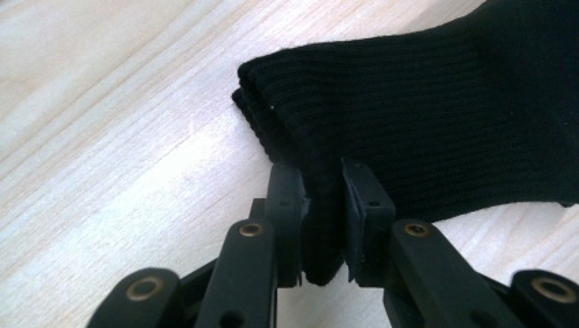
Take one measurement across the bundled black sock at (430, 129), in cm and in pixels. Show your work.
True span ≈ 6.4 cm
Endpoints: (400, 35), (458, 213)
Apparent span = √((458 − 400)² + (213 − 35)²) = 187 px
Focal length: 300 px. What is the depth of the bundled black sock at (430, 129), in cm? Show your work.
Depth = focal length × true span ÷ apparent span = 300 × 6.4 ÷ 187 = 10.3 cm
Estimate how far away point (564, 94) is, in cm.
10.7
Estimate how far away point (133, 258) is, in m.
0.105
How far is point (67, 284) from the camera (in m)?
0.102
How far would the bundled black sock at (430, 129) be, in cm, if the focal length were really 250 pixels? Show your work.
Depth = focal length × true span ÷ apparent span = 250 × 6.4 ÷ 187 = 8.6 cm
